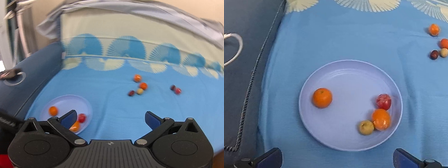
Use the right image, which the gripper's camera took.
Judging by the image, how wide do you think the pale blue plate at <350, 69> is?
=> 19.8 centimeters
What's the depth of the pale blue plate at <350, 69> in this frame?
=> 36.5 centimeters
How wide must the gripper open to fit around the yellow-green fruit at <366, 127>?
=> 2.9 centimeters
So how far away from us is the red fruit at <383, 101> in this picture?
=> 31.6 centimeters
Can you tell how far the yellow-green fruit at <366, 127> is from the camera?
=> 29.7 centimeters
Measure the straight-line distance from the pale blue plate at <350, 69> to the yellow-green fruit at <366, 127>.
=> 13.8 centimeters
